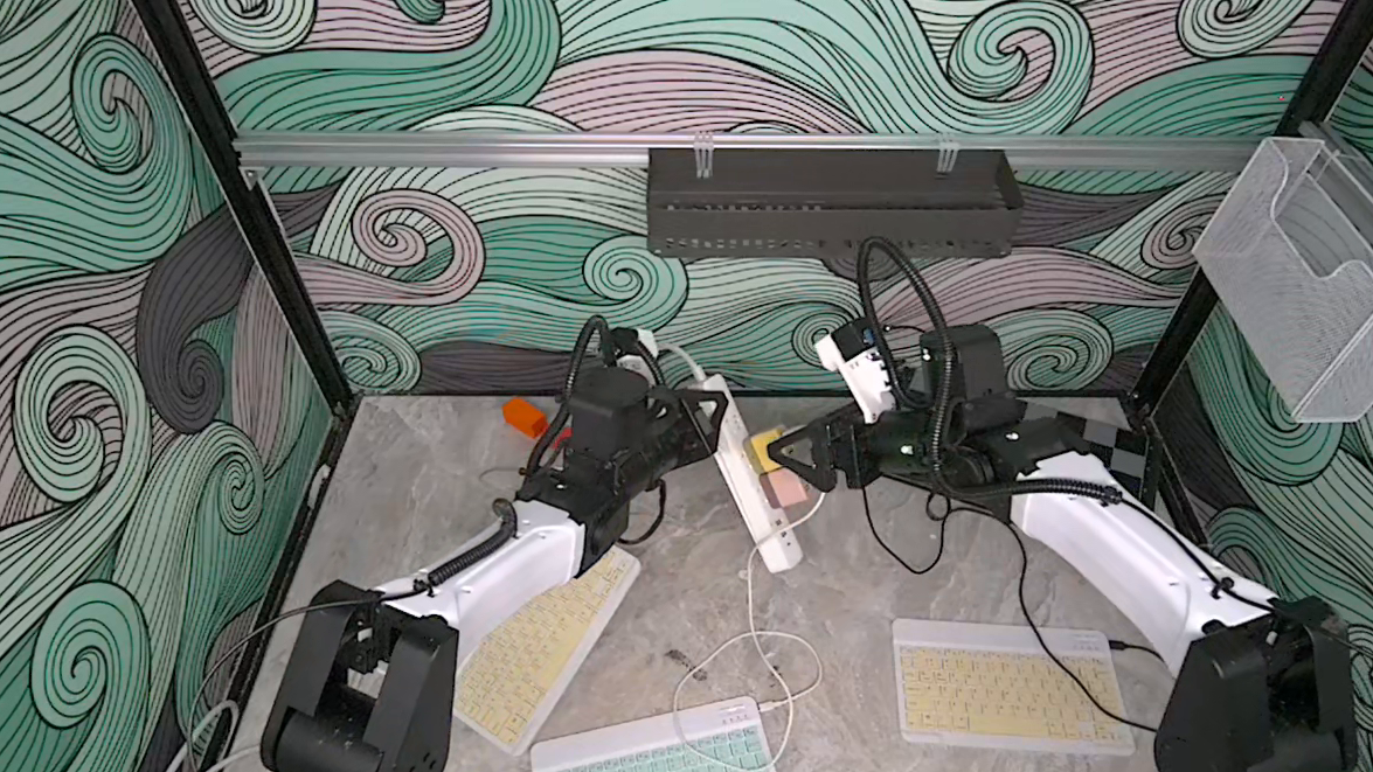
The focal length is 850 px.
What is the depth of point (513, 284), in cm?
115.3
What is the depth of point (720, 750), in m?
0.90
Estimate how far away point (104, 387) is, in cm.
79.9
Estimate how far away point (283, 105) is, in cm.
95.0
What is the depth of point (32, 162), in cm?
71.4
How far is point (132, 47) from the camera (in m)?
0.84
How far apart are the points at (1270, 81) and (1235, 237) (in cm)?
16.7
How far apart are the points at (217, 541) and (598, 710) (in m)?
0.48
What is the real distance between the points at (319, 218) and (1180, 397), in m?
1.18
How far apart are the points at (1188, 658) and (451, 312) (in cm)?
96.9
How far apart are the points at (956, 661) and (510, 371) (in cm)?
72.6
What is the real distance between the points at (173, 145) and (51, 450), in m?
0.38
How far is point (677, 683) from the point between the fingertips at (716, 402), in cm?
31.5
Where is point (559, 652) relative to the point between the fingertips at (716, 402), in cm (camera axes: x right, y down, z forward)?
-17.2, 27.1, 2.4
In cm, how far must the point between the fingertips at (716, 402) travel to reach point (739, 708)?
33.4
